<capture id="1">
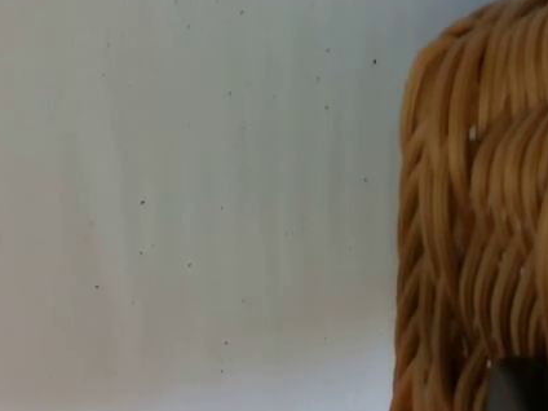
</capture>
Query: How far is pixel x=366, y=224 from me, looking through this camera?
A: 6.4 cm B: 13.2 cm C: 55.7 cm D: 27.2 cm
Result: D
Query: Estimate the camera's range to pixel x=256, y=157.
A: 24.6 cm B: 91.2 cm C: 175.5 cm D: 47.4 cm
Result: A
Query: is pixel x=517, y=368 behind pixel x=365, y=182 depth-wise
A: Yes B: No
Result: B
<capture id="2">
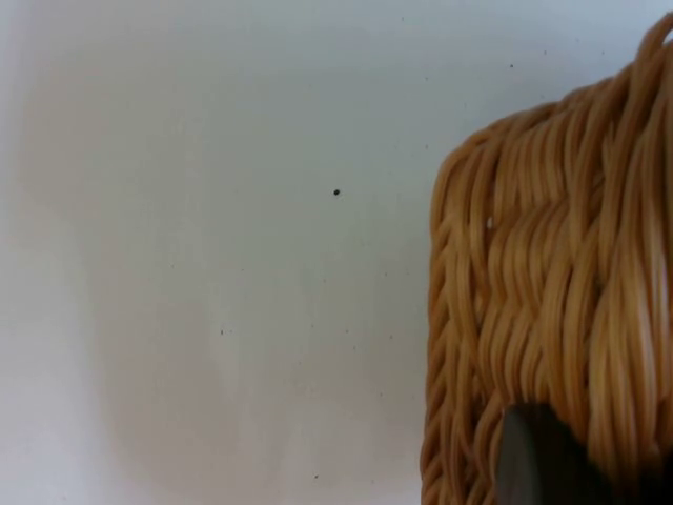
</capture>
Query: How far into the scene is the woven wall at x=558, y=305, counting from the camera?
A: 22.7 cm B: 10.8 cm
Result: B
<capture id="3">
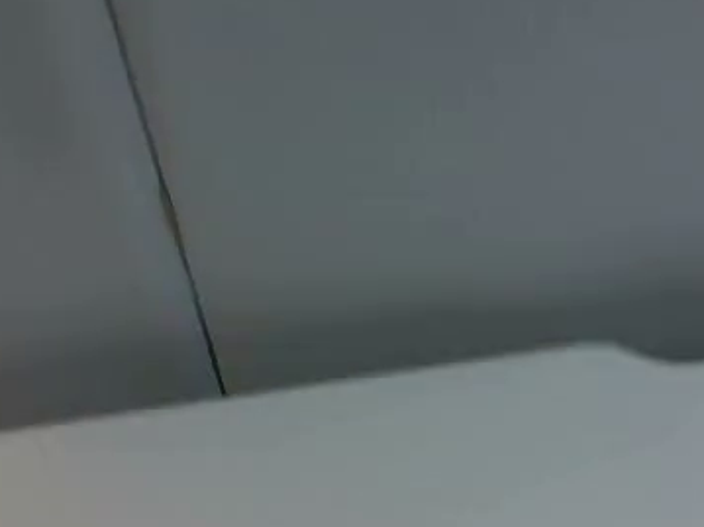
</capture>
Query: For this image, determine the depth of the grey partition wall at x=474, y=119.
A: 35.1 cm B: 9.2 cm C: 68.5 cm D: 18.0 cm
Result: C
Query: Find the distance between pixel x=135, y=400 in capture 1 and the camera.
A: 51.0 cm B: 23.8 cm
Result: B
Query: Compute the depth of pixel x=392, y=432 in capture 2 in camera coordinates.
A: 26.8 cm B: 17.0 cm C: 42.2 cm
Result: A
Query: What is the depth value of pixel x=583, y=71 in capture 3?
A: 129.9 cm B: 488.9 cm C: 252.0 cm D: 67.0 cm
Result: D
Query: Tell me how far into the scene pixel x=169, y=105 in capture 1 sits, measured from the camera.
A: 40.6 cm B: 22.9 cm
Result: B
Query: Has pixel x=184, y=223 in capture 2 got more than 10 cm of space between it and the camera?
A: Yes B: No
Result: A
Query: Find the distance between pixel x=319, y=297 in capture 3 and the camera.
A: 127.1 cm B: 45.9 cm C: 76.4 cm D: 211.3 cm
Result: C
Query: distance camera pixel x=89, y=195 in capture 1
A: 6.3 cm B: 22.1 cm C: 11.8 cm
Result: B
